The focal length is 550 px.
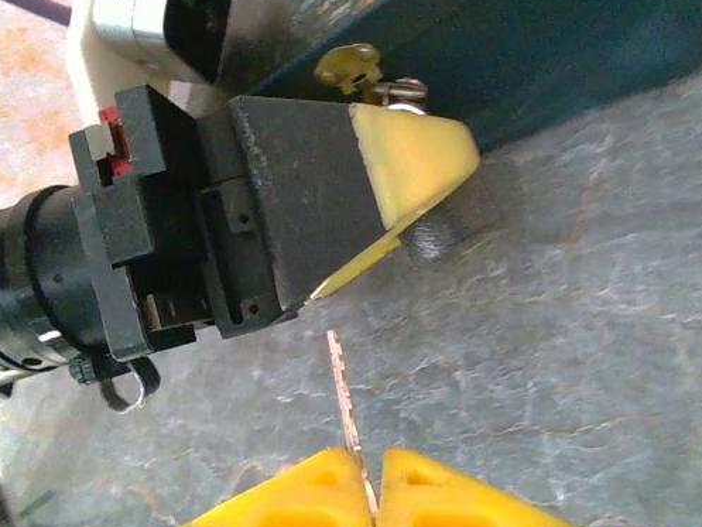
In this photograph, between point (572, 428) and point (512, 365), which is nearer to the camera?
point (572, 428)

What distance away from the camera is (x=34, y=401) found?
0.51 meters

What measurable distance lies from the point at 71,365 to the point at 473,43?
0.16m

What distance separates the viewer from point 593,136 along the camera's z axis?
0.564 ft

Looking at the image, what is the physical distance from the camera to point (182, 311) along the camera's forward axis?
5.95 inches

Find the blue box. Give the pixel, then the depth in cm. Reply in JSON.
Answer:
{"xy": [557, 21], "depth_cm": 14.4}

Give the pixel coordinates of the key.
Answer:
(342,389)

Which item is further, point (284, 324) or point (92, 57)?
point (284, 324)

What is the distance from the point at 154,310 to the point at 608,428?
121mm

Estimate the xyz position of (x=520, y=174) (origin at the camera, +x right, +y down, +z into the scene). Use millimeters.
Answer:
(59, -31, 189)

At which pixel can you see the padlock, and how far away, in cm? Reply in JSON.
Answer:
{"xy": [447, 229], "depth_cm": 16.8}

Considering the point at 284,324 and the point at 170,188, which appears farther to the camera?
the point at 284,324

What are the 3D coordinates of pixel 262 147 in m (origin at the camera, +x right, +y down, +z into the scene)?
(-0.024, -0.032, 0.153)

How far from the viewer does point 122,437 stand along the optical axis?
354 mm

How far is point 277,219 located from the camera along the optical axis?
15.2 cm

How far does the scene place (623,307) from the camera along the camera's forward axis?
14.9 cm

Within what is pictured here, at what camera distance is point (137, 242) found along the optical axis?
0.441 ft

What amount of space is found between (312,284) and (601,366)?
0.08 metres

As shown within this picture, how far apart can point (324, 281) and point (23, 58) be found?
677 millimetres

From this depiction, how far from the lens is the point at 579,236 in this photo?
16.5 centimetres
